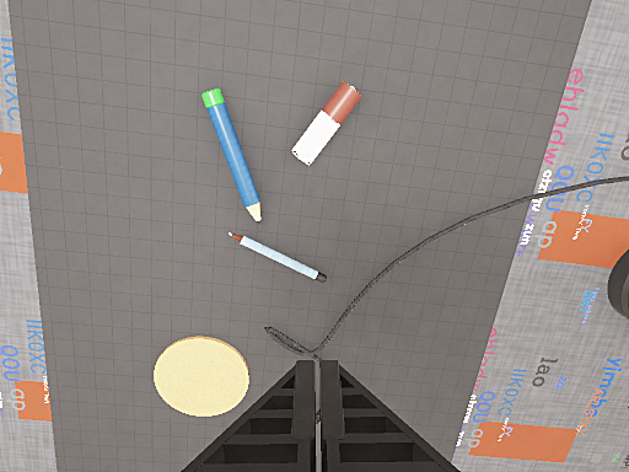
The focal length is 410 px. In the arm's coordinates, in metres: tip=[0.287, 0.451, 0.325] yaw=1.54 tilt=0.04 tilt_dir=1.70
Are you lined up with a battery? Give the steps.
Battery: pixel (327, 123)
Spot straight below the gripper: (302, 190)
Gap right in the picture ≈ 0.019 m
Gap up in the picture ≈ 0.055 m
Picture right, in the arm's axes = (cos(yaw), sin(yaw)) = (cos(1.54), sin(1.54)) = (0.031, 1.000)
Picture up, in the arm's axes = (-sin(yaw), cos(yaw)) = (-1.000, 0.031)
Move = gap right * picture right + gap up * picture up = 0.019 * (0.031, 1.000) + 0.055 * (-1.000, 0.031) = (-0.054, 0.021) m
New position = tip + move = (0.287, 0.451) + (-0.054, 0.021) = (0.233, 0.472) m
Length of the move = sqrt((-0.054)^2 + 0.021^2) = 0.058 m
Lined up (within 0.02 m)? 0.058 >= 0.02, so no
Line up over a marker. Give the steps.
Marker: pixel (232, 151)
Spot straight below the gripper: (302, 190)
Gap right in the picture ≈ -0.053 m
Gap up in the picture ≈ 0.034 m
Picture right, in the arm's axes = (cos(yaw), sin(yaw)) = (cos(1.54), sin(1.54)) = (0.031, 1.000)
Picture up, in the arm's axes = (-sin(yaw), cos(yaw)) = (-1.000, 0.031)
Move = gap right * picture right + gap up * picture up = -0.053 * (0.031, 1.000) + 0.034 * (-1.000, 0.031) = (-0.036, -0.052) m
New position = tip + move = (0.287, 0.451) + (-0.036, -0.052) = (0.251, 0.399) m
Length of the move = sqrt((-0.036)^2 + (-0.052)^2) = 0.063 m
Lined up already (within 0.02 m)? 0.063 >= 0.02, so no
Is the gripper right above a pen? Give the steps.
Pen: pixel (279, 257)
Spot straight below the gripper: (302, 190)
Gap right in the picture ≈ -0.021 m
Gap up in the picture ≈ -0.057 m
Picture right, in the arm's axes = (cos(yaw), sin(yaw)) = (cos(1.54), sin(1.54)) = (0.031, 1.000)
Picture up, in the arm's axes = (-sin(yaw), cos(yaw)) = (-1.000, 0.031)
Move = gap right * picture right + gap up * picture up = -0.021 * (0.031, 1.000) + (-0.057) * (-1.000, 0.031) = (0.056, -0.023) m
New position = tip + move = (0.287, 0.451) + (0.056, -0.023) = (0.343, 0.428) m
Length of the move = sqrt(0.056^2 + (-0.023)^2) = 0.061 m
Lined up (within 0.02 m)? 0.061 >= 0.02, so no
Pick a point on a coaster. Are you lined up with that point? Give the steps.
Coaster: pixel (202, 376)
Spot straight below the gripper: (302, 190)
Gap right in the picture ≈ -0.101 m
Gap up in the picture ≈ -0.179 m
Picture right, in the arm's axes = (cos(yaw), sin(yaw)) = (cos(1.54), sin(1.54)) = (0.031, 1.000)
Picture up, in the arm's axes = (-sin(yaw), cos(yaw)) = (-1.000, 0.031)
Move = gap right * picture right + gap up * picture up = -0.101 * (0.031, 1.000) + (-0.179) * (-1.000, 0.031) = (0.176, -0.107) m
New position = tip + move = (0.287, 0.451) + (0.176, -0.107) = (0.463, 0.344) m
Length of the move = sqrt(0.176^2 + (-0.107)^2) = 0.206 m
Lined up (within 0.02 m)? 0.206 >= 0.02, so no
